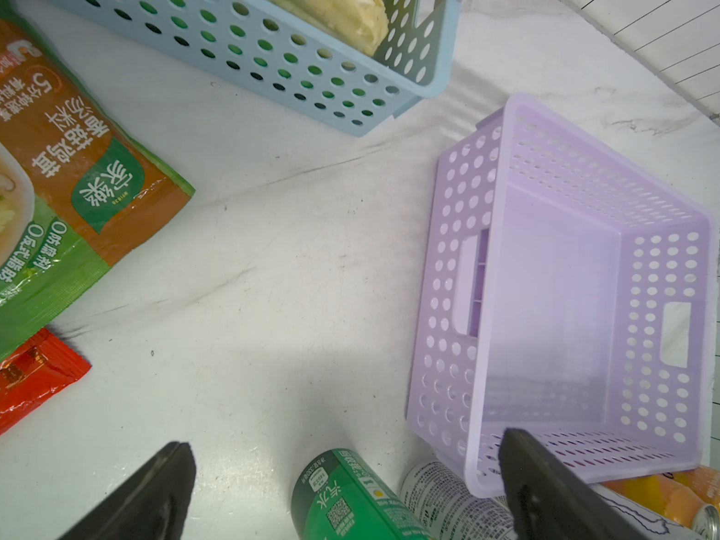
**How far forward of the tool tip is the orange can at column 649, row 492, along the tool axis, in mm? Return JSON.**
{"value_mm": 106}

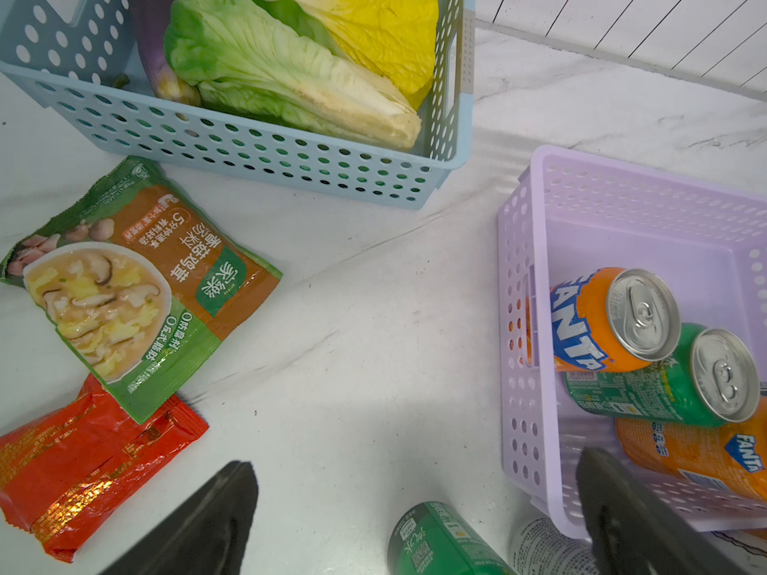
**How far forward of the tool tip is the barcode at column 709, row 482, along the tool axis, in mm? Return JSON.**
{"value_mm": 83}

